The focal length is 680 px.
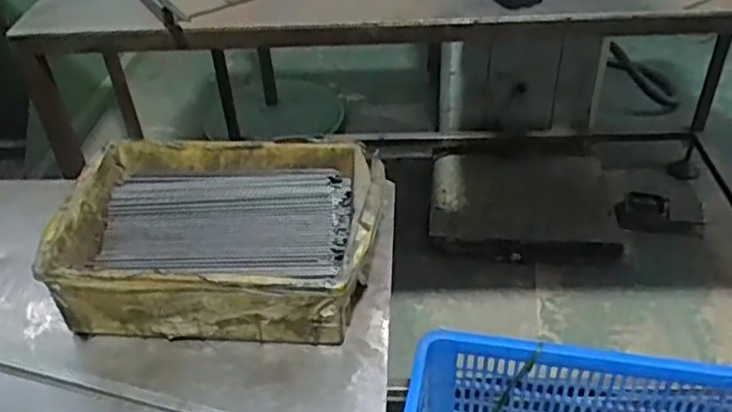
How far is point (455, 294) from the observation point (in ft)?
4.974

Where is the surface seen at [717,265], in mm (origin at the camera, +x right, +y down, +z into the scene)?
(784, 132, 1528)

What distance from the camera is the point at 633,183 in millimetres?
1678

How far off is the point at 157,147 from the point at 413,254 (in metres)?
1.021

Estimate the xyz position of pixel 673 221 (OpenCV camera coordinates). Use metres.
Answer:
(0.705, 0.036, 1.568)

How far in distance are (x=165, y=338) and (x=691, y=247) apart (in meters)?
1.357

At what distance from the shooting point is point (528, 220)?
1.674 m

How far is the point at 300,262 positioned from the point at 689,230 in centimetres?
128.0

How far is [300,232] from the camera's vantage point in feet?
1.868

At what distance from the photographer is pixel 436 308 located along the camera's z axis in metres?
1.494

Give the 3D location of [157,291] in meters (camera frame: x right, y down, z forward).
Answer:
(-0.153, 0.063, 0.502)

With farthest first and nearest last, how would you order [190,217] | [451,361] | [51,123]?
[451,361] → [51,123] → [190,217]

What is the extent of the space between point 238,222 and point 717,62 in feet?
4.735

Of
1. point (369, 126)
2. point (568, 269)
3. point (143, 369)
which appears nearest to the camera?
point (143, 369)

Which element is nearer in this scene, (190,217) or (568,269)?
(190,217)

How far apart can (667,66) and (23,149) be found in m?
1.709

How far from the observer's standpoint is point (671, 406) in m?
1.056

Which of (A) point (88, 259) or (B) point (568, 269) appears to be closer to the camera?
(A) point (88, 259)

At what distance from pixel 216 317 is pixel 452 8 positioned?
1.548ft

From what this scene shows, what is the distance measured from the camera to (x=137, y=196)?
607mm

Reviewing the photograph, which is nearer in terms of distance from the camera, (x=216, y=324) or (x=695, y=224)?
(x=216, y=324)

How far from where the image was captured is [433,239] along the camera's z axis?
1547 mm

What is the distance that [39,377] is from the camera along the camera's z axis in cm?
51.4
